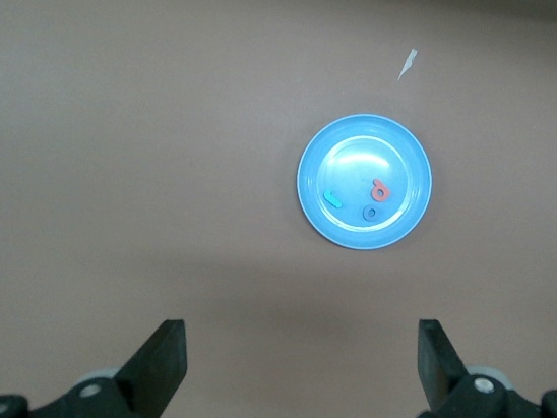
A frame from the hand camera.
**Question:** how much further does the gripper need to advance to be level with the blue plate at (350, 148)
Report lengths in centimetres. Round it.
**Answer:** Close to 44 centimetres.

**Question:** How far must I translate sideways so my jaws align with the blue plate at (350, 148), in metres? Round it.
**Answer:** For the blue plate at (350, 148): 0.04 metres to the right.

